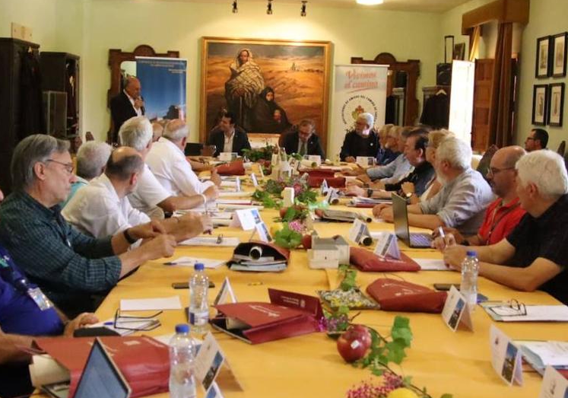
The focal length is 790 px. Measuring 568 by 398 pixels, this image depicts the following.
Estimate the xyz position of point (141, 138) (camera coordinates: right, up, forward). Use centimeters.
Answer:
(-99, 42, 546)

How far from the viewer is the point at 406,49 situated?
1331 centimetres

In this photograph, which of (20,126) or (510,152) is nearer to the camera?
(510,152)

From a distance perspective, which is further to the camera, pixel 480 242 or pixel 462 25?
pixel 462 25

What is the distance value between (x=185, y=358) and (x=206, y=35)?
11.4 meters

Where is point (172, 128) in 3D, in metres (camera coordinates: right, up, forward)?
(-0.95, 0.59, 6.66)

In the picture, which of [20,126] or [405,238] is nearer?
[405,238]

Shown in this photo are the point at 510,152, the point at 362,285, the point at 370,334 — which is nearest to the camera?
the point at 370,334

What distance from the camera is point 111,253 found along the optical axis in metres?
3.76

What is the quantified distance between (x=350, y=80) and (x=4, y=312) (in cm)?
1031

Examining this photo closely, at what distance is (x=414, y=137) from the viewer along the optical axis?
694 cm

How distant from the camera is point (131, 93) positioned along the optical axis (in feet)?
40.9

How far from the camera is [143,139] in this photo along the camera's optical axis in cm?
548

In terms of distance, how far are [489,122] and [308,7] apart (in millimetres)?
4467

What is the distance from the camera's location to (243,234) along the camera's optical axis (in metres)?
4.42

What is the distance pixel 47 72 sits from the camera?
1116 centimetres

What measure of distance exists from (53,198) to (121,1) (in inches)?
405

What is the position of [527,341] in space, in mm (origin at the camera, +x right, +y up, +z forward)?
(739, -432, 2399)

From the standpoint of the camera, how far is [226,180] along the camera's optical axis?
733 cm

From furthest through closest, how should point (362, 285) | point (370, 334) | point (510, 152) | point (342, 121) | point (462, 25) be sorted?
point (342, 121)
point (462, 25)
point (510, 152)
point (362, 285)
point (370, 334)

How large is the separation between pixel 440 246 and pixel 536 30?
19.2 feet

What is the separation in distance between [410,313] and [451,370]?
0.62 meters

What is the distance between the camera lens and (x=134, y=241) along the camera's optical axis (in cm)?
374
